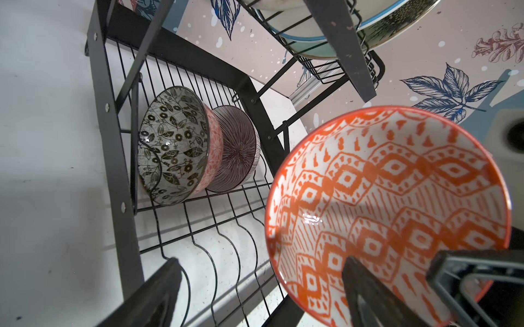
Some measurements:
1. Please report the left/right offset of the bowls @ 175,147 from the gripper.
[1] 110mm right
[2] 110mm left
[2] 110mm left
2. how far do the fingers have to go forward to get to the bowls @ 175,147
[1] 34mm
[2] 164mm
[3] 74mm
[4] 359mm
[2] 164mm
